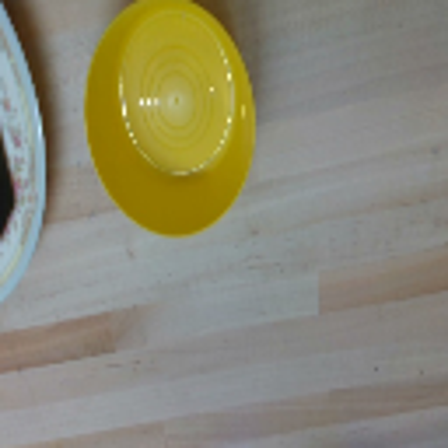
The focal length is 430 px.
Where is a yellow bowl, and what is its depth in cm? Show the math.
Position in the image: (169, 110)
Edge pixels: (85, 119), (253, 119)
Size in the image = 253 - 85 = 168 px
True size ≈ 11.9 cm
Distance = focal length * true size / size in the image = 430 * 11.9 / 168 = 30.5 cm
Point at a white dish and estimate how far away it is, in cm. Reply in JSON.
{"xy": [22, 120], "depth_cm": 32.4}
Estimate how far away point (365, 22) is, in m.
0.30
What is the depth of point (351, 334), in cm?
38.6
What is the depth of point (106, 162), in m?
0.32
